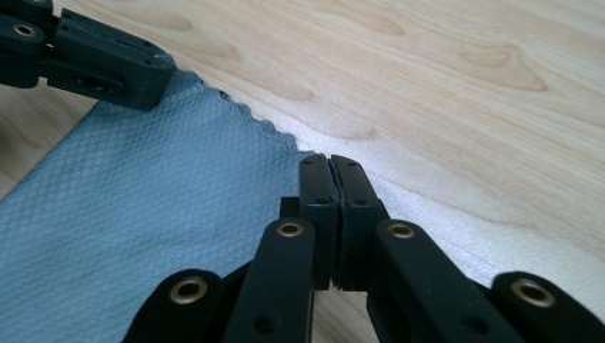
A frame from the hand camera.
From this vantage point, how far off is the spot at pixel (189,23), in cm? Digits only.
17.0
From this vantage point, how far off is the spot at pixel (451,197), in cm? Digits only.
11.5
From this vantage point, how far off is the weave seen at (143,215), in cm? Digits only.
10.2
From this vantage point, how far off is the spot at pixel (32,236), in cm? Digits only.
10.1
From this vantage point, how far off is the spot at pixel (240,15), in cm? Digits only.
16.9
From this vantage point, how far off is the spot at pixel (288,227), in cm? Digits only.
7.1
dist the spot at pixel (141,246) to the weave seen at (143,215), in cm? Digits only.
1.0
